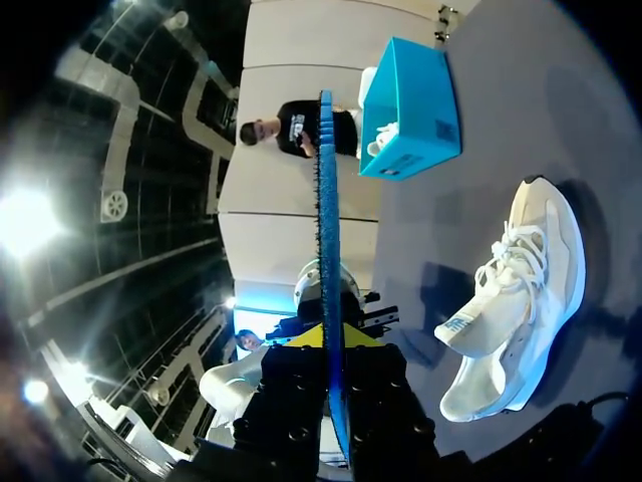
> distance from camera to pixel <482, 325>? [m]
roughly 0.12 m
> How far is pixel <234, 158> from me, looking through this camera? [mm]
roughly 1669 mm
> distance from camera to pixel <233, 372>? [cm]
roughly 44 cm
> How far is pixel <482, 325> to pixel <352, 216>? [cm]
roughly 158 cm
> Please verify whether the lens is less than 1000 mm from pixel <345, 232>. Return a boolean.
false
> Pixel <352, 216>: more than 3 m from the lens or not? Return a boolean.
false
